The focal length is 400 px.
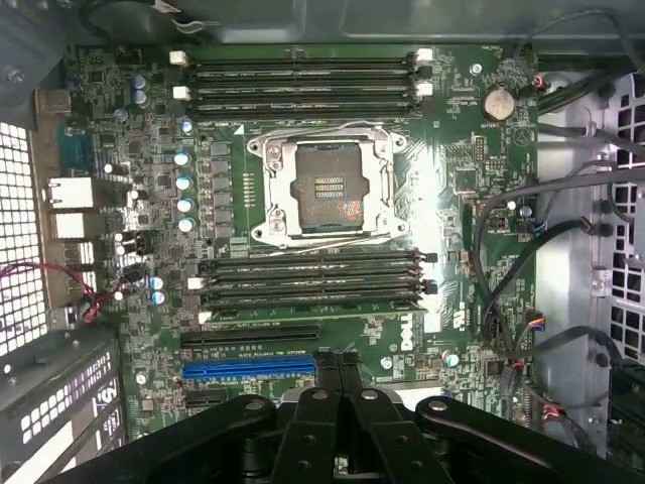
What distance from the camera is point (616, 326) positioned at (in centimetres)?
28.1

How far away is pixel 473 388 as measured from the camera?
277mm

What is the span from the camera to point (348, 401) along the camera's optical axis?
0.11m

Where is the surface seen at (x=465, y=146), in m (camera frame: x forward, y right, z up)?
(0.262, 0.095, 0.066)

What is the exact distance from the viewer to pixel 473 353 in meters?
0.28

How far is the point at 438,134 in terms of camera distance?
0.26 metres

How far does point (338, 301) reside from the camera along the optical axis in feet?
0.87

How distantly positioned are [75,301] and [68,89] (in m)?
0.13

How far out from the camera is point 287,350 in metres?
0.27

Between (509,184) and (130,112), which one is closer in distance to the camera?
(130,112)

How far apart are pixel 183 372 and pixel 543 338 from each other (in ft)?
0.83

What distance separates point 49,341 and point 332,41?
0.797 ft

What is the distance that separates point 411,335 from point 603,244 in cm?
15.6

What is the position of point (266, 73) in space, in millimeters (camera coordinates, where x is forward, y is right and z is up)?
(248, -35, 109)

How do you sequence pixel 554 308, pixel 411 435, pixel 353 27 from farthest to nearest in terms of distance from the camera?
pixel 554 308 > pixel 353 27 > pixel 411 435

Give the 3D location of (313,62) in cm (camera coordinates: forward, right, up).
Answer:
(24.9, -0.5, 11.6)

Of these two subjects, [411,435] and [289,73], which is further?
[289,73]

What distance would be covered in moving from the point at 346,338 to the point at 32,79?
0.23 m

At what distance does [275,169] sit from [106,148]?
0.351 ft

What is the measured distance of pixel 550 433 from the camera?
284 mm

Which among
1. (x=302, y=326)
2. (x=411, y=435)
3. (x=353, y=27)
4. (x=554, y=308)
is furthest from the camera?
(x=554, y=308)

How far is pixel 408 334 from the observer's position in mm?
271

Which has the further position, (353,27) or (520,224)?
(520,224)
